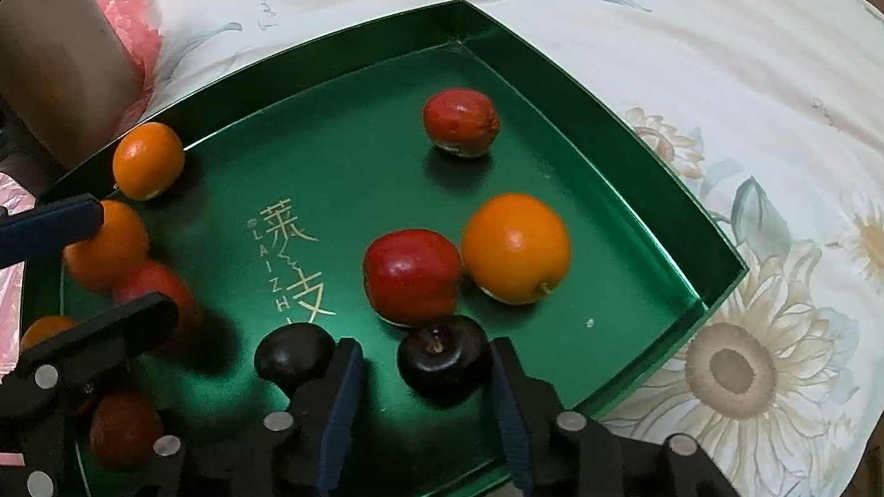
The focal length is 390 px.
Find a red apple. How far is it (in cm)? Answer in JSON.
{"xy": [412, 276], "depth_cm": 11.9}
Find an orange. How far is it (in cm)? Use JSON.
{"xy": [148, 161], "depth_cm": 14.8}
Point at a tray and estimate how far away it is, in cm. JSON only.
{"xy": [592, 128], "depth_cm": 16.5}
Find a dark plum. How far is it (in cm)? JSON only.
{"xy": [445, 357], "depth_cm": 11.0}
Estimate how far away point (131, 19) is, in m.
0.23
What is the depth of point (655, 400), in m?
0.12
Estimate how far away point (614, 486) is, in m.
0.06
